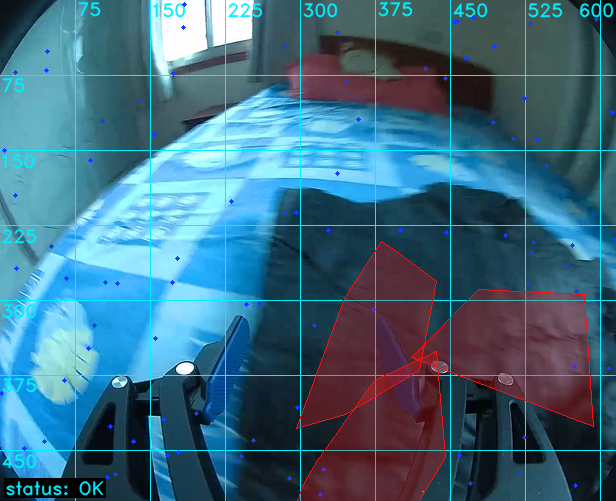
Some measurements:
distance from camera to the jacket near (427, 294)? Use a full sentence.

From where the picture was taken, the jacket near (427, 294) is about 6.1 inches away.

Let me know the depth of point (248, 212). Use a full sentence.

The distance between the camera and point (248, 212) comes out to 11.1 inches.

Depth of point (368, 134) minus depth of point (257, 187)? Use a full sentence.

From the viewpoint, point (368, 134) is farther than point (257, 187) by approximately 7.8 inches.

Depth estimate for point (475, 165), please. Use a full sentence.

In this image, the depth of point (475, 165) is roughly 17.0 inches.

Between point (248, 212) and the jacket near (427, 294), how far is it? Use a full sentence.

The distance separating the jacket near (427, 294) and point (248, 212) is roughly 8.5 inches.

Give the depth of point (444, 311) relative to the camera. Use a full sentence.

The z-distance from the camera to point (444, 311) is 5.7 inches.

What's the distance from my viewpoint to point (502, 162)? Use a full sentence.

Judging by eye, point (502, 162) is 18.7 inches from the camera.

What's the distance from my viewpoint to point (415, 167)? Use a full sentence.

The camera sees point (415, 167) at a depth of 15.4 inches.

